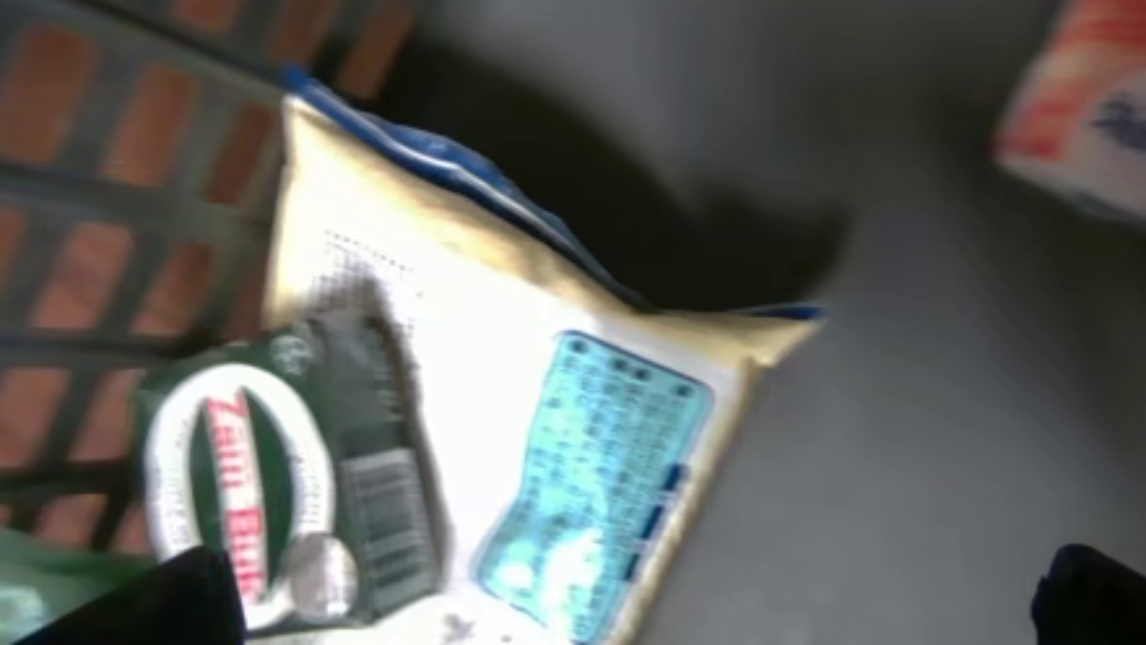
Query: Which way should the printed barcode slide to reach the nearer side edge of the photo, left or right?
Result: left
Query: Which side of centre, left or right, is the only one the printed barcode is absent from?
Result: right
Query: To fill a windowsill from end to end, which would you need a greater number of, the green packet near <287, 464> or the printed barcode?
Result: the printed barcode
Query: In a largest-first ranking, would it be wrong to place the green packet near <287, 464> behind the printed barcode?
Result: yes
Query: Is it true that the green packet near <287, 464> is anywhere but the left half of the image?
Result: no
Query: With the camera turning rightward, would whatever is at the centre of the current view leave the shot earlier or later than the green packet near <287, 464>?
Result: later
